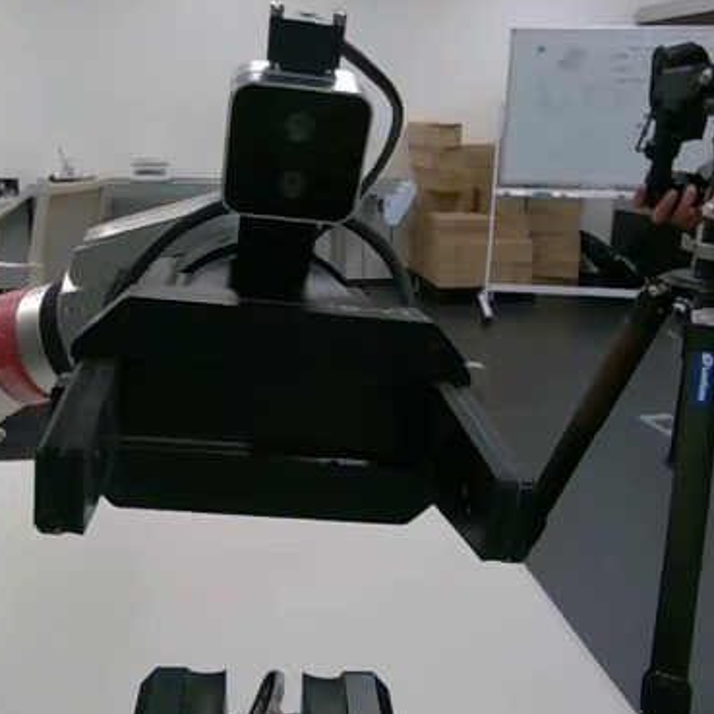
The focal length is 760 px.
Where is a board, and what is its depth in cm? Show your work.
Location: (583, 105)
Opposite edges: (616, 28), (616, 186)
Size in pixels = 186 - 28 = 158 px
True size ≈ 94.2 cm
Distance from the camera = focal length × true size / size in pixels = 760 × 94.2 / 158 = 453.1 cm
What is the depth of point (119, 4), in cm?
494.0
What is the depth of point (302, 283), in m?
0.259
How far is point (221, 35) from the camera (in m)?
5.035
